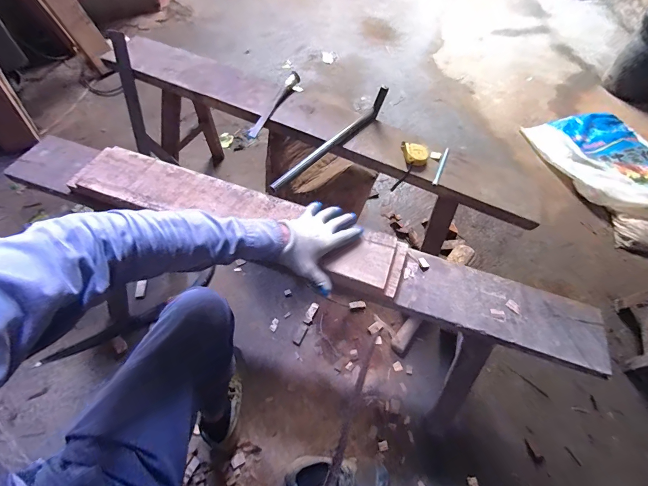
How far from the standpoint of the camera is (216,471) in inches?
32.38

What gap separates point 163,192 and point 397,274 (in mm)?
482

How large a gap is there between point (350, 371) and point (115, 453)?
25.50 inches

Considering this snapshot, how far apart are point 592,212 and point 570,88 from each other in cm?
87.1

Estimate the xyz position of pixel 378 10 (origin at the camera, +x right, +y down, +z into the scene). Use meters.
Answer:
(0.359, -1.537, 2.193)

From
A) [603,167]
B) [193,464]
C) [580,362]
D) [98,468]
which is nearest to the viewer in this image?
[98,468]

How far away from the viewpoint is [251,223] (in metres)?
0.506

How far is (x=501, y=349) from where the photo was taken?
1.073 metres

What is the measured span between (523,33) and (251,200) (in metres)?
2.520

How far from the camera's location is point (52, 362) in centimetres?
93.5

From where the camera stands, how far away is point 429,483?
0.860m

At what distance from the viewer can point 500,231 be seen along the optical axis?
1331mm

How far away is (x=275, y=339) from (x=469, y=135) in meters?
1.335

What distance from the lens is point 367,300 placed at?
110.3 cm

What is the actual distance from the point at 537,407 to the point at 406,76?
172.3 centimetres

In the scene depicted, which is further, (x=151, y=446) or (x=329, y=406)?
(x=329, y=406)

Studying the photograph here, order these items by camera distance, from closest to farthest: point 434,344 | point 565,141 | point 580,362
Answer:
point 580,362, point 434,344, point 565,141

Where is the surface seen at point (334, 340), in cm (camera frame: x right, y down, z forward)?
(3.4, 30.3, 102.5)

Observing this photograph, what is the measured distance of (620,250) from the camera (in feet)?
4.244

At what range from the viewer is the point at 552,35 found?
2.136m

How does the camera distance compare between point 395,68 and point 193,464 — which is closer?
point 193,464

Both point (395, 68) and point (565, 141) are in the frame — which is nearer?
point (565, 141)

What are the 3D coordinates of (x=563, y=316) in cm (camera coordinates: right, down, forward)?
(45.2, 13.9, 62.5)
